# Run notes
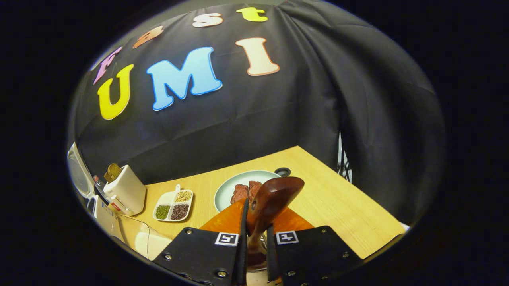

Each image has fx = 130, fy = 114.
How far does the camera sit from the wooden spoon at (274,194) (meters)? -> 0.069
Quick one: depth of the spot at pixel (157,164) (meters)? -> 0.491
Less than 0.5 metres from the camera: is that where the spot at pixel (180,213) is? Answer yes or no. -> yes
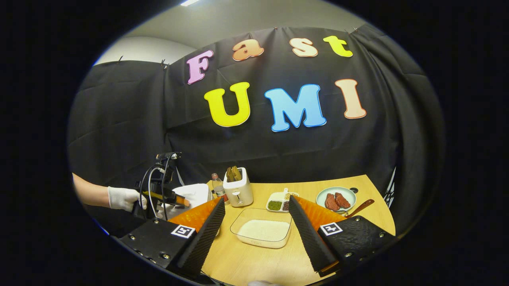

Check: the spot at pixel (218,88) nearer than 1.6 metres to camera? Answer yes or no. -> yes
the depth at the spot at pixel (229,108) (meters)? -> 0.796
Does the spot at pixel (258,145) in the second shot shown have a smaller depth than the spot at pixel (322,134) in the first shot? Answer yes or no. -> no
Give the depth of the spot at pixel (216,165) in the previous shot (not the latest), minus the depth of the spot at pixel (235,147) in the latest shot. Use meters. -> -0.266
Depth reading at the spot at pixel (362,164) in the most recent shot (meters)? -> 0.651
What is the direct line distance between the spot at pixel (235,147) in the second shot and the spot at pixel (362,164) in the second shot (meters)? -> 0.913
